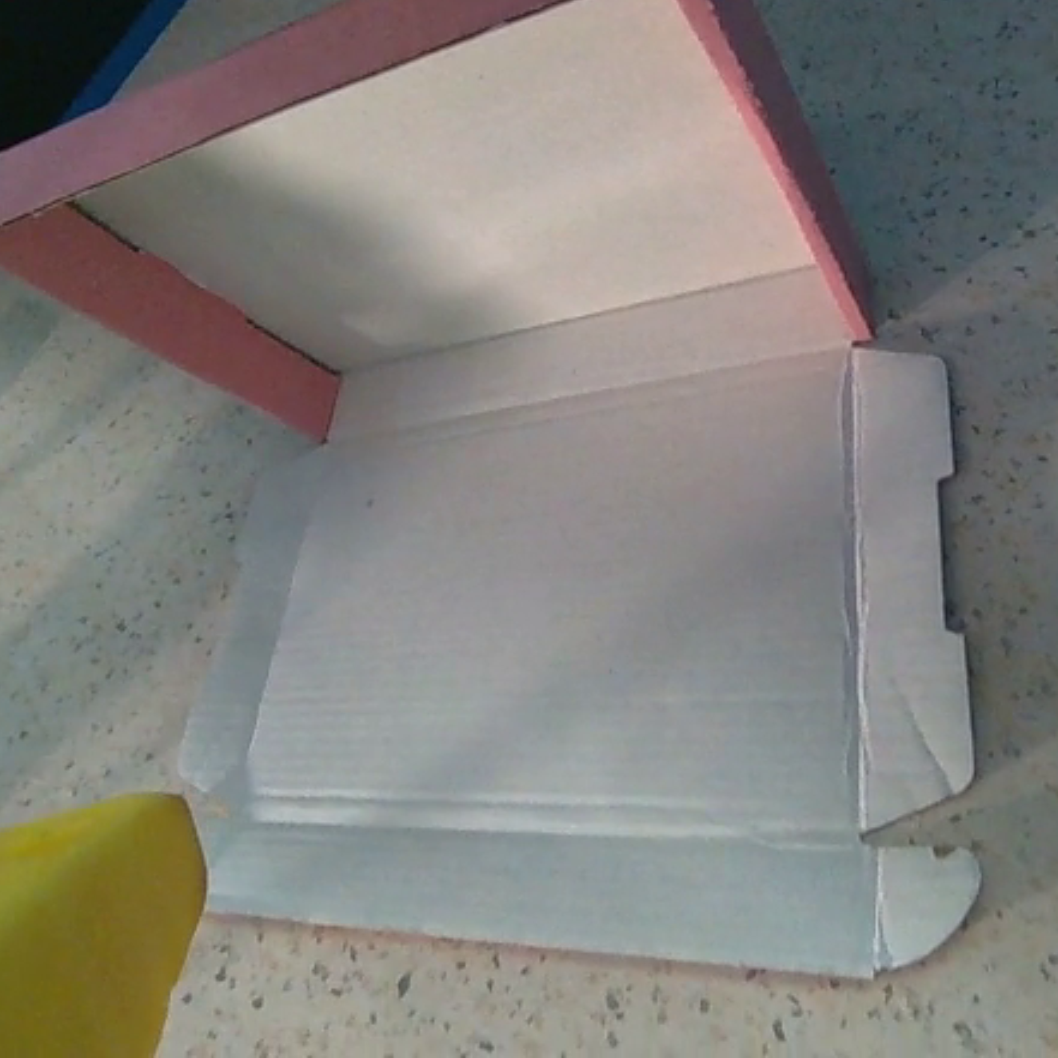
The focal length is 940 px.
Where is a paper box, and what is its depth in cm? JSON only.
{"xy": [588, 668], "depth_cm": 25.1}
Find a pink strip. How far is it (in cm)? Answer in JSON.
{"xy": [61, 253], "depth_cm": 24.8}
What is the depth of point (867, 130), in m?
0.292
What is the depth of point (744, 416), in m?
0.265
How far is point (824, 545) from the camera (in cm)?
23.7
